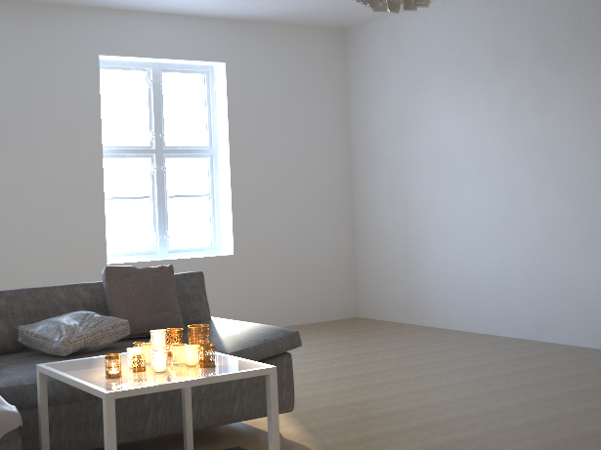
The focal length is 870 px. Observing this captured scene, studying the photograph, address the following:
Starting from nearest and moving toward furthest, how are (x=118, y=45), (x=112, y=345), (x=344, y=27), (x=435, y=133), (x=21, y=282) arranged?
(x=112, y=345) < (x=21, y=282) < (x=118, y=45) < (x=435, y=133) < (x=344, y=27)

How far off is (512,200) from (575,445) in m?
3.21

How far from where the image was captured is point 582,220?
20.9 feet

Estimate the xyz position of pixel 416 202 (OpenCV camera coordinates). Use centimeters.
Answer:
(102, -20, 774)

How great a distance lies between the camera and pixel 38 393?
3.39 m

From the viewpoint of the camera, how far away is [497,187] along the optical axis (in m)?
6.98

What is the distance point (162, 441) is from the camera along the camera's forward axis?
4.12 meters

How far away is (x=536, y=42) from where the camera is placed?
21.7 feet

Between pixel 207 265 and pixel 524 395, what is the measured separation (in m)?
3.35

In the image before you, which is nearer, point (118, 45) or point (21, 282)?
point (21, 282)

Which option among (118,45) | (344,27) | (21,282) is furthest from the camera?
(344,27)

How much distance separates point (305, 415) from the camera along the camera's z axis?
4574mm

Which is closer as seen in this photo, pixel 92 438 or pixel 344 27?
pixel 92 438

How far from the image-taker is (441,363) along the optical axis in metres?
5.93

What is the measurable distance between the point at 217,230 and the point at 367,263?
151 cm

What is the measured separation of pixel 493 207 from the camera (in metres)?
7.03

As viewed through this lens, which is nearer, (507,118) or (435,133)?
(507,118)

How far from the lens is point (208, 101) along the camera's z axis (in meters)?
7.79

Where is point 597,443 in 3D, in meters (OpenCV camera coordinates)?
(1.29, 0.95, 3.93)

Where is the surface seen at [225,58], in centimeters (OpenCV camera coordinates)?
(-67, -149, 763)

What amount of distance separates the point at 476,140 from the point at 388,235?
136 centimetres

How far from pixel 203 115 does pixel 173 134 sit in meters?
0.36

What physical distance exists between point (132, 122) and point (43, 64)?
990mm
